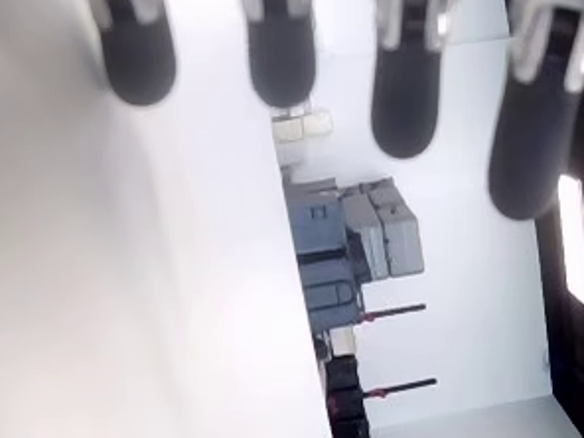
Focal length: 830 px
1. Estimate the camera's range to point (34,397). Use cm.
~9.8 cm
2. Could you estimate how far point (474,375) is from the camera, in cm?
~517.9 cm
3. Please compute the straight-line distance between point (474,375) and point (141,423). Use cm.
~527.1 cm
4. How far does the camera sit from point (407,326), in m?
~5.134 m
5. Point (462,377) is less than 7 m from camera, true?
yes
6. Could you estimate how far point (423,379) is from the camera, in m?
~5.242 m
